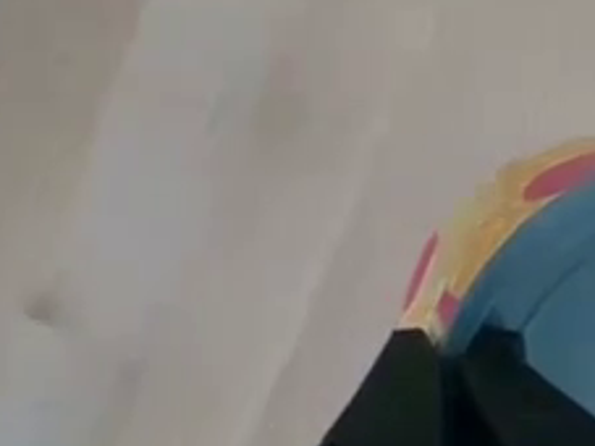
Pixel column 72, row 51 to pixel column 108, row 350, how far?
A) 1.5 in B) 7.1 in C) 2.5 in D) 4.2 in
D
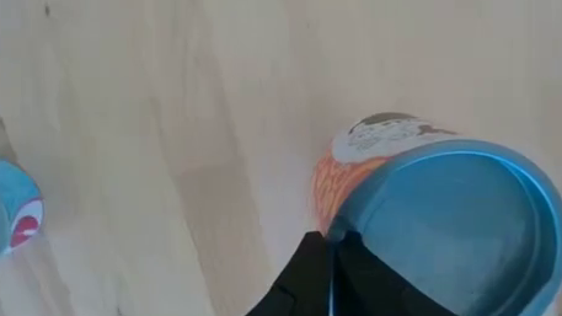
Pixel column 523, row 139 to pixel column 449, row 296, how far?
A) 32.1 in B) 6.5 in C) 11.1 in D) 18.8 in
B
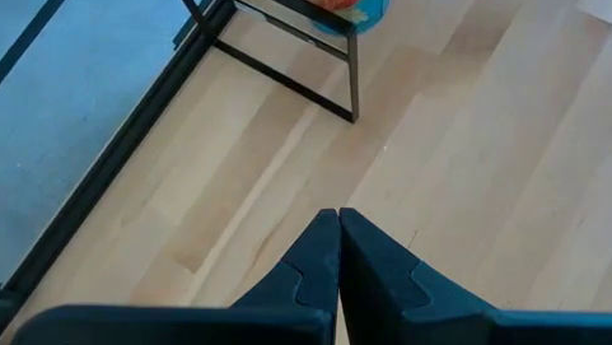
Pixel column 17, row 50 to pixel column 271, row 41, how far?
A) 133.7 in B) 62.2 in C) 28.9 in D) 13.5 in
B
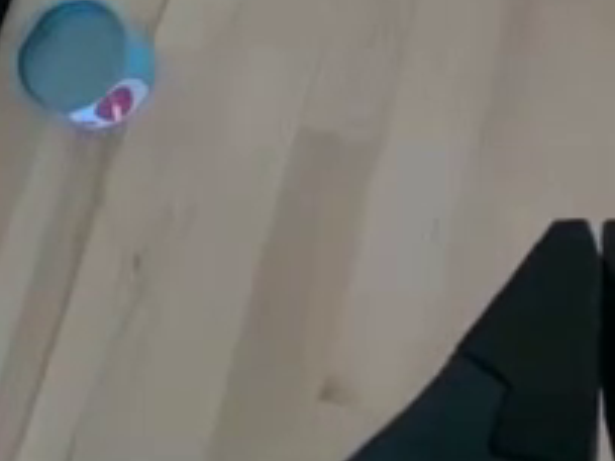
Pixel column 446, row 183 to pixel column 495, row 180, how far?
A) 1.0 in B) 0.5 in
A
